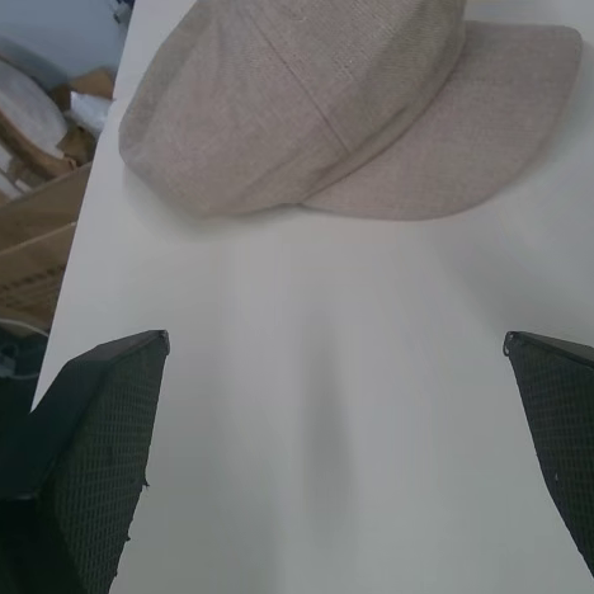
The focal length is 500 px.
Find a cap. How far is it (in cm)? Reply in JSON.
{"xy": [328, 100], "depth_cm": 22.5}
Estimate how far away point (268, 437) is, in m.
0.218
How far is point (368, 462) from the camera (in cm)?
19.9
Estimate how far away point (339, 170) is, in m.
0.260
